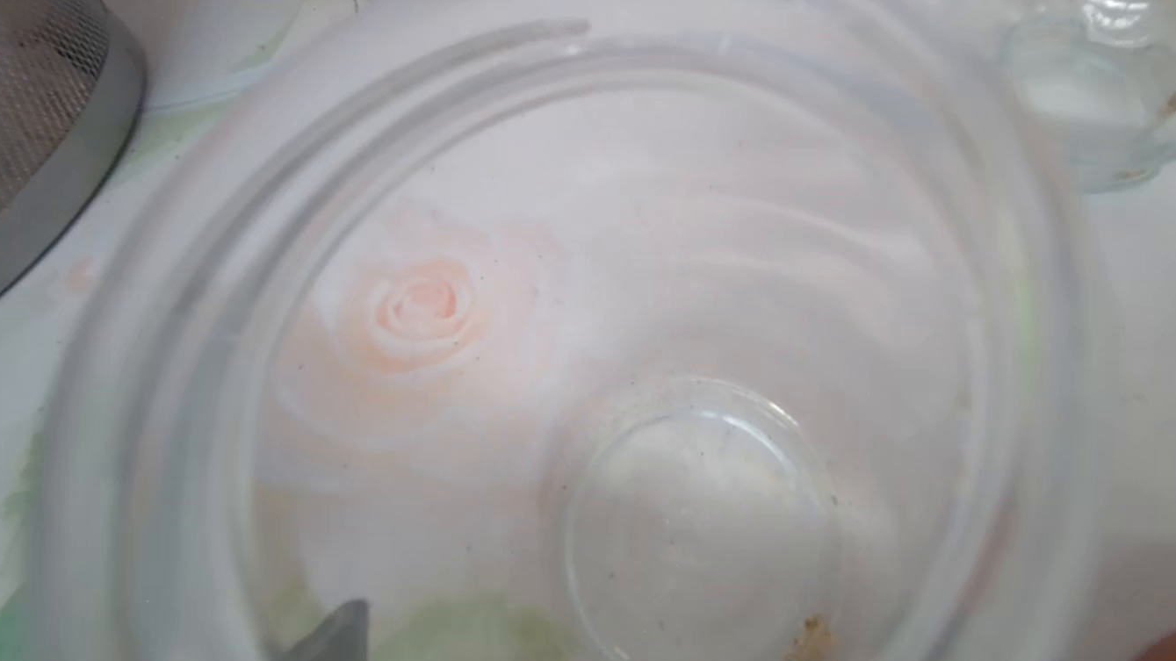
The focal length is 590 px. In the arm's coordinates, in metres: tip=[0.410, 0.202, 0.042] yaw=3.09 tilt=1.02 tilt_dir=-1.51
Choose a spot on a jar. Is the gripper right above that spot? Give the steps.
Jar: pixel (580, 351)
Where the gripper would land: (691, 644)
Error right in the picture: about -0.029 m
Error up in the picture: about 0.065 m
Picture right, in the arm's axes = (cos(yaw), sin(yaw)) = (cos(3.09), sin(3.09)) = (-0.999, 0.052)
Picture up, in the arm's axes = (-sin(yaw), cos(yaw)) = (-0.052, -0.999)
Move = error right * picture right + error up * picture up = -0.029 * (-0.999, 0.052) + 0.065 * (-0.052, -0.999) = (0.026, -0.066) m
New position = tip + move = (0.410, 0.202) + (0.026, -0.066) = (0.436, 0.136) m
Distance to move = sqrt(0.026^2 + (-0.066)^2) = 0.071 m
Lined up (within 0.02 m)? 0.071 >= 0.02, so no
